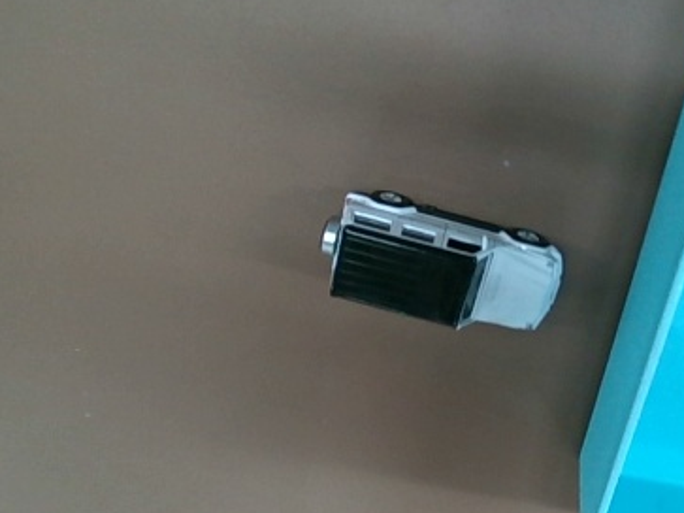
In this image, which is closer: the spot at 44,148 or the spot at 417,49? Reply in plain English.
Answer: The spot at 417,49 is closest.
